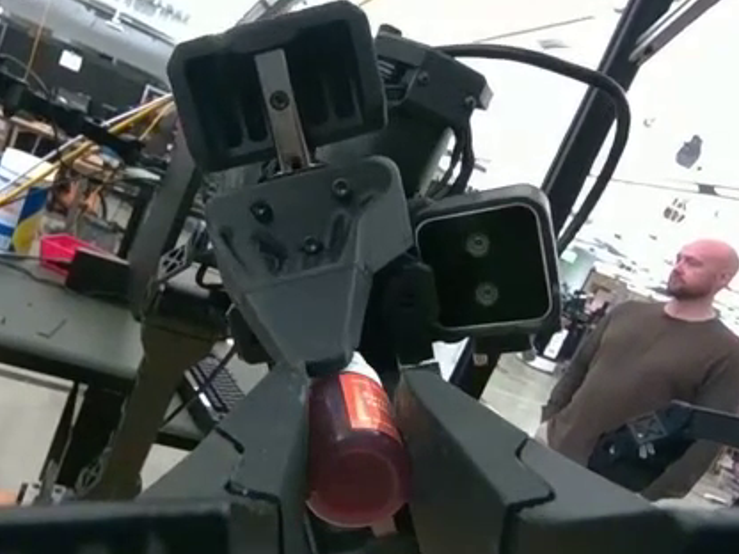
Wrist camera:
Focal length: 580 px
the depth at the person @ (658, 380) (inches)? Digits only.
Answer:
72.8
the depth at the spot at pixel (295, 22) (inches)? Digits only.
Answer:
6.6
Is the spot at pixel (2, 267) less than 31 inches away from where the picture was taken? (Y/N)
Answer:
N
